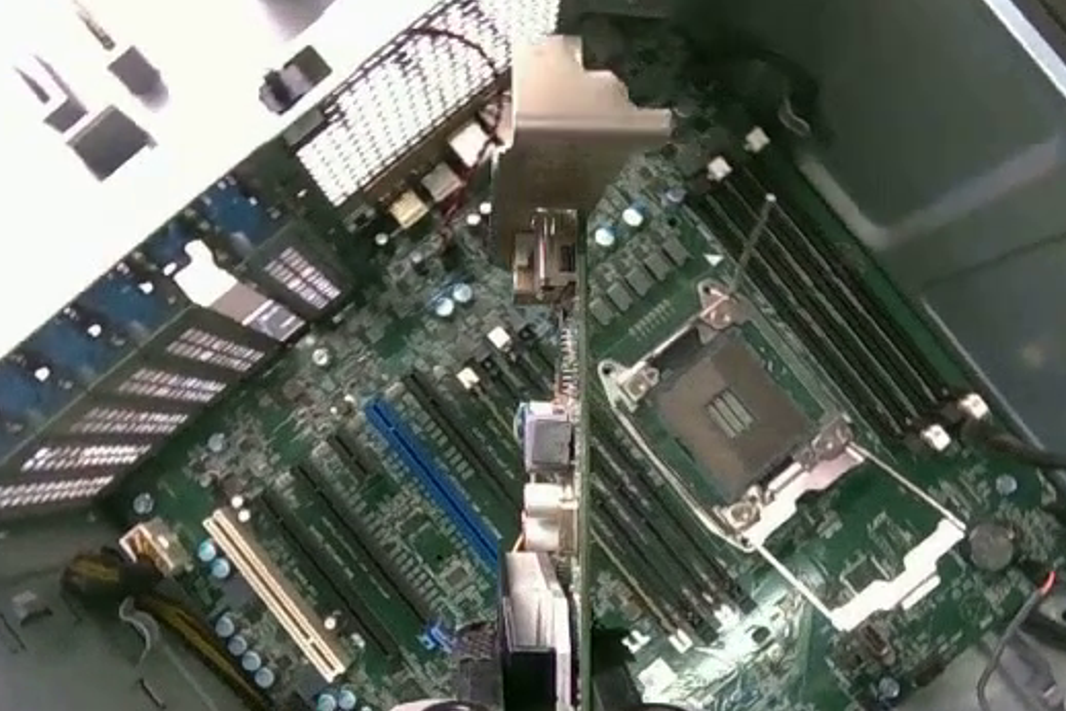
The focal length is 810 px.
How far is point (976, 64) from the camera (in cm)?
22.7
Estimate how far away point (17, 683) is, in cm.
23.8
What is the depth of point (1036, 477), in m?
0.345
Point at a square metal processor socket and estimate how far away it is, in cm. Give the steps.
Location: (728, 412)
Opposite edges: (689, 363), (774, 471)
Size in pixels = √((774 − 689)² + (471 − 363)²) = 137 px
Physical size ≈ 5.8 cm
Depth = focal length × physical size / size in pixels = 810 × 5.8 / 137 = 34.3 cm
